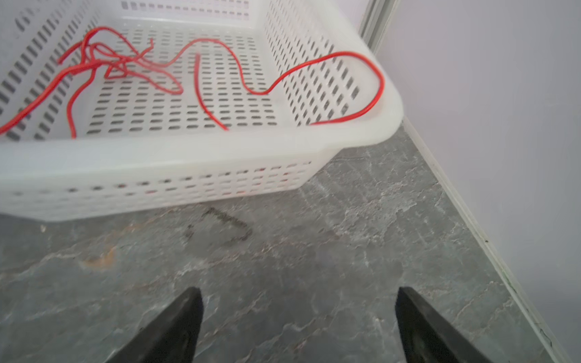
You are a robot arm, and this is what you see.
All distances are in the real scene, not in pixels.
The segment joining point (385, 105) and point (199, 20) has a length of 0.321 m.
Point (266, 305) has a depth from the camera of 0.160 m.
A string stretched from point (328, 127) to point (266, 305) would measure 0.121 m.
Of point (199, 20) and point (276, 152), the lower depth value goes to point (276, 152).
